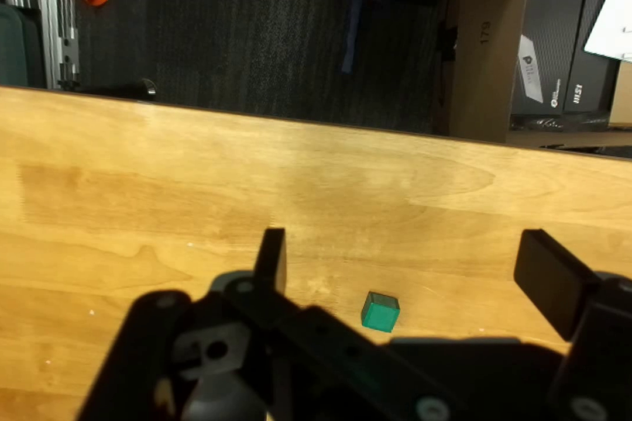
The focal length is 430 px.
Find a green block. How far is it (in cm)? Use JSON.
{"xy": [381, 316], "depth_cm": 47.9}
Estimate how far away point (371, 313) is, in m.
0.479
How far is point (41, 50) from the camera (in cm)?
104.0
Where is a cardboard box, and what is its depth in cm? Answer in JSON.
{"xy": [476, 71], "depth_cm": 86.3}
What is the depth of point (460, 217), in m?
0.464
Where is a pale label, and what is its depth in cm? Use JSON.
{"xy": [531, 71], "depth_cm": 97.4}
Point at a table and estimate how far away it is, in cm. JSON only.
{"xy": [125, 204], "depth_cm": 46.6}
